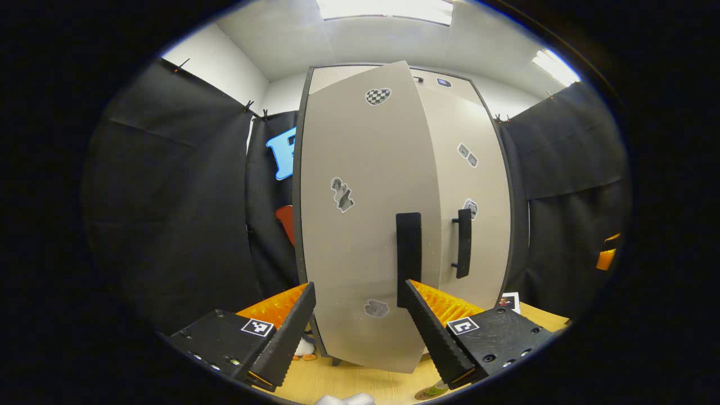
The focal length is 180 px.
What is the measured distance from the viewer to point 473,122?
338mm

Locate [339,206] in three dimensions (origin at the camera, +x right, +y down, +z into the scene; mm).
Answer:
(-38, 3, 329)

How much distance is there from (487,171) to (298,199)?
42.5 cm

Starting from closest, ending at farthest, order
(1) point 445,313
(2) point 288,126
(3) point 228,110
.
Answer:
(1) point 445,313 → (3) point 228,110 → (2) point 288,126

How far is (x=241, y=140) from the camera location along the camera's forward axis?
858mm

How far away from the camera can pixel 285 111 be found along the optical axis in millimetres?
1497

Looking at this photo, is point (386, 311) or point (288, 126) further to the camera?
point (288, 126)

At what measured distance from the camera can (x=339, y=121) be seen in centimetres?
33.9

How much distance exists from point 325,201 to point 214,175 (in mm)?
748

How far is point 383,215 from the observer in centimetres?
31.0

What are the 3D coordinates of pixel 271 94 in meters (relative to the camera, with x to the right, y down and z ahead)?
(-1.033, -1.474, 1.543)

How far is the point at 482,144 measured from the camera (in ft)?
1.102

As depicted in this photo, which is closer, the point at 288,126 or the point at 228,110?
the point at 228,110

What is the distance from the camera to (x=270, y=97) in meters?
1.538

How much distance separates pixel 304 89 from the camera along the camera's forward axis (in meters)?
0.385

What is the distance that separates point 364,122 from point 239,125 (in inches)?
37.93

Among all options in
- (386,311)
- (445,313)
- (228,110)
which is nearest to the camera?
(445,313)

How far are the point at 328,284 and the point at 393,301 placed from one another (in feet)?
0.433

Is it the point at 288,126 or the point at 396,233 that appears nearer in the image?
the point at 396,233

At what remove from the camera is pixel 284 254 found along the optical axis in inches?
39.38

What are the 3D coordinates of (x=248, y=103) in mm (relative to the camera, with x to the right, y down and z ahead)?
(-742, -767, 839)

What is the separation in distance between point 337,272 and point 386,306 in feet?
0.408

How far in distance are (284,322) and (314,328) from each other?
376 mm
